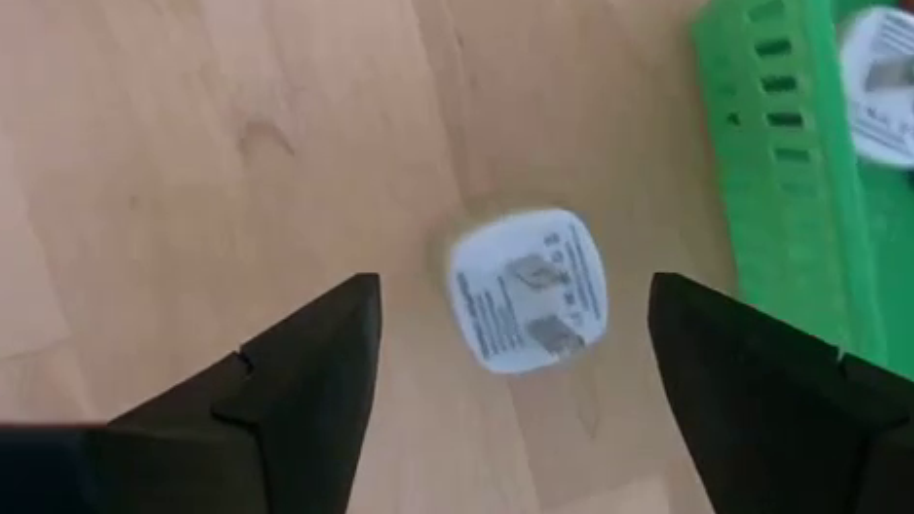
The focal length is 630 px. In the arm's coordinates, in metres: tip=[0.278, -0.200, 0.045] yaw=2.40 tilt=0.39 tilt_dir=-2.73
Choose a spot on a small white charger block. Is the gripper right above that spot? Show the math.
Small white charger block: at (527, 289)
Where the gripper would land: (499, 287)
Gap right in the image ~ 0.005 m
Gap up in the image ~ -0.001 m
Image right, in the arm's axes = (cos(yaw), sin(yaw)) = (cos(2.40), sin(2.40)) = (-0.737, 0.675)
Image up, in the arm's axes = (-sin(yaw), cos(yaw)) = (-0.675, -0.737)
Move = gap right * image right + gap up * image up = 0.005 * (-0.737, 0.675) + (-0.001) * (-0.675, -0.737) = (-0.003, 0.004) m
New position = tip + move = (0.278, -0.200) + (-0.003, 0.004) = (0.275, -0.196) m
Length of the move = sqrt((-0.003)**2 + 0.004**2) = 0.005 m
Lined up (within 0.02 m)? 0.005 < 0.02, so yes
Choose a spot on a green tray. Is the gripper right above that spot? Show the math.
Green tray: at (801, 129)
Where the gripper would land: (499, 287)
Gap right in the image ~ 0.053 m
Gap up in the image ~ 0.030 m
Image right, in the arm's axes = (cos(yaw), sin(yaw)) = (cos(2.40), sin(2.40)) = (-0.737, 0.675)
Image up, in the arm's axes = (-sin(yaw), cos(yaw)) = (-0.675, -0.737)
Move = gap right * image right + gap up * image up = 0.053 * (-0.737, 0.675) + 0.030 * (-0.675, -0.737) = (-0.059, 0.014) m
New position = tip + move = (0.278, -0.200) + (-0.059, 0.014) = (0.219, -0.186) m
Length of the move = sqrt((-0.059)**2 + 0.014**2) = 0.061 m
Lined up (within 0.02 m)? 0.061 >= 0.02, so no
